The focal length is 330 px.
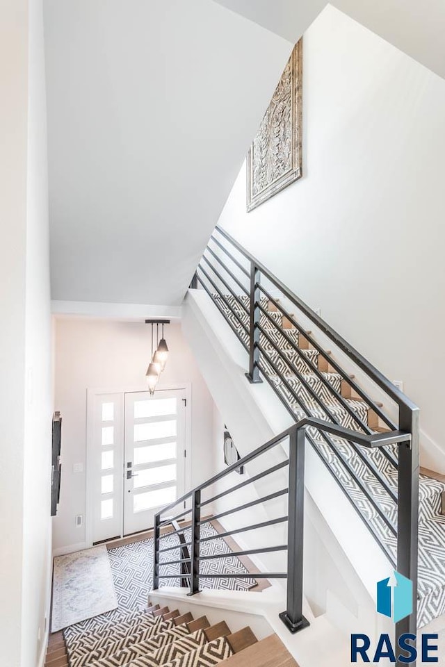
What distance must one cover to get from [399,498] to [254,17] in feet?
6.02

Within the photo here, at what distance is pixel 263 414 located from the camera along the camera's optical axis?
5.86 feet

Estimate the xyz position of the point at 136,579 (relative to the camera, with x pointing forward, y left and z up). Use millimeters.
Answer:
(3881, 1011, -2902)

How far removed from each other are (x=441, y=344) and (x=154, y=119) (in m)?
1.96

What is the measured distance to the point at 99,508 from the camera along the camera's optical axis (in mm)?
4457

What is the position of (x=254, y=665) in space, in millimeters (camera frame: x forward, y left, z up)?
(1147, -113, -1158)

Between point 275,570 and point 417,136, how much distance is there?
2.72 m

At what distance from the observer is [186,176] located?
181 centimetres

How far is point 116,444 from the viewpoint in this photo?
4.59m

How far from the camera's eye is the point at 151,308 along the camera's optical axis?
2.69 meters

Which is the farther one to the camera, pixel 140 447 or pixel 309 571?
pixel 140 447

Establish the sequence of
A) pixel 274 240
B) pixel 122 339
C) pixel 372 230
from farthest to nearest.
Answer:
pixel 122 339 → pixel 274 240 → pixel 372 230

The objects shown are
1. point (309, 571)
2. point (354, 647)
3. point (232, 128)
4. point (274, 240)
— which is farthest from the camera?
point (274, 240)

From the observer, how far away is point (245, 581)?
3.78 m

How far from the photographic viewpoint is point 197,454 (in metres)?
5.14

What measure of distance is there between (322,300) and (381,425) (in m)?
1.09

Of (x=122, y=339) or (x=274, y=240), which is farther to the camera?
(x=122, y=339)

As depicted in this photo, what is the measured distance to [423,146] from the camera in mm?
2002

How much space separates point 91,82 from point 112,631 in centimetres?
379

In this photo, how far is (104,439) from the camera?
453 cm

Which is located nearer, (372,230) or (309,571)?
(309,571)

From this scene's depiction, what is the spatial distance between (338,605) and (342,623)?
6 cm

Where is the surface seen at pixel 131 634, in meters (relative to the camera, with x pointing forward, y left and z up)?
(2.40, 0.66, -2.19)
